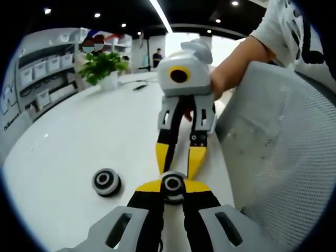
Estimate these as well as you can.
is the wheel at x=173, y=183 further away than 6.4cm from cam
Return a boolean.
=> true
is the point at x=174, y=63 further away than 6.3cm from cam
Return a boolean.
=> true
is the point at x=189, y=141 further away than 9.6cm from cam
Return a boolean.
=> true
is the point at x=222, y=86 further away than 13cm from cam
Return a boolean.
=> true
